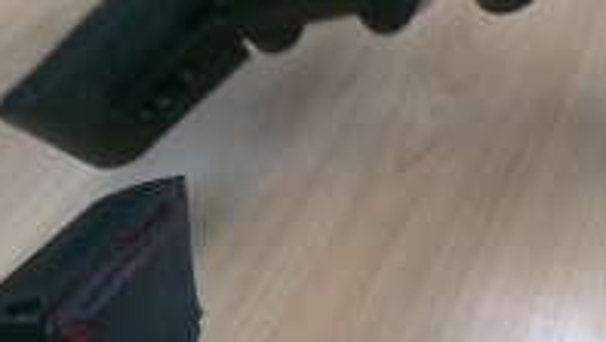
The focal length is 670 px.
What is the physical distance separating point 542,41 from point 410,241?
0.436ft

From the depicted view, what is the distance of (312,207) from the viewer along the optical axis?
0.238 meters

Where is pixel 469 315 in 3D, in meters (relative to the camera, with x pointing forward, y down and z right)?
(0.218, 0.049, 0.056)

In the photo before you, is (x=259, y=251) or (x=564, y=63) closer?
(x=259, y=251)

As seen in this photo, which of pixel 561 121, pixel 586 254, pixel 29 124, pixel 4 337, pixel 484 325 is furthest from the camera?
pixel 561 121

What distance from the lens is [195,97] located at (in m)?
0.126

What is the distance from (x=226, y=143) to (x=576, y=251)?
13.6 cm

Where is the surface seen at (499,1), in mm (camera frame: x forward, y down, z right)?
(198, -51, 60)

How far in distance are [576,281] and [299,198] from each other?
10.4 cm

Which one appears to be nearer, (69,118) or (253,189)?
(69,118)

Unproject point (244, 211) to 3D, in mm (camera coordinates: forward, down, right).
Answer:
(235, 14, -19)

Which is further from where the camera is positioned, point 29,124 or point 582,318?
point 582,318

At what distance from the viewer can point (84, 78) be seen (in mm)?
116

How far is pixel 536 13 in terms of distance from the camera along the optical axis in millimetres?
314

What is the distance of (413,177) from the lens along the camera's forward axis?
0.250 meters

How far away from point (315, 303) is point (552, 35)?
0.180 meters

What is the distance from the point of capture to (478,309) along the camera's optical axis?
21.9 cm

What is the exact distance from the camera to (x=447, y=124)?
0.878 feet

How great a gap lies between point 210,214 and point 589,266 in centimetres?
13.7

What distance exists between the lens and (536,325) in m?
0.218

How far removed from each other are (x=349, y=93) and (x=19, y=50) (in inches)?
4.90

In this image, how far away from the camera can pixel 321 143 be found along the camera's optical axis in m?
0.256

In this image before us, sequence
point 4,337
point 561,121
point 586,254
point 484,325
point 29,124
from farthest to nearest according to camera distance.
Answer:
point 561,121, point 586,254, point 484,325, point 29,124, point 4,337
